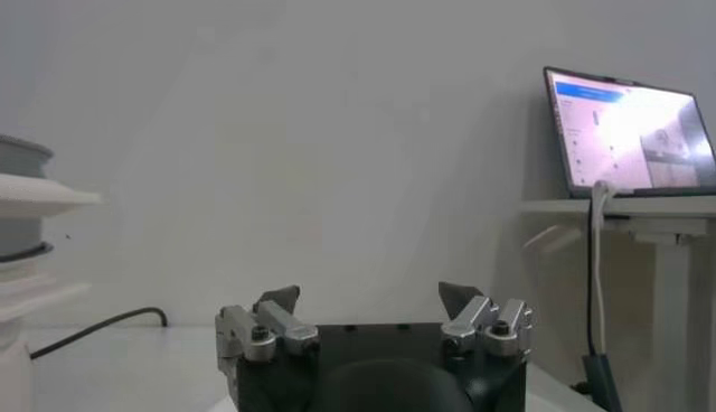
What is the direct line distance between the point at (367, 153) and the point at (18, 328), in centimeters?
About 48.9 cm
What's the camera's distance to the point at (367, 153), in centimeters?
About 64.0 cm
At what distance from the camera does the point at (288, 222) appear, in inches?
About 23.9 in
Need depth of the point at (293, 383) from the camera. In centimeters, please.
About 12.6 cm
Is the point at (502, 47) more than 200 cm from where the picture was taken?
No
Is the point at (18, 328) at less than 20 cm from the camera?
No
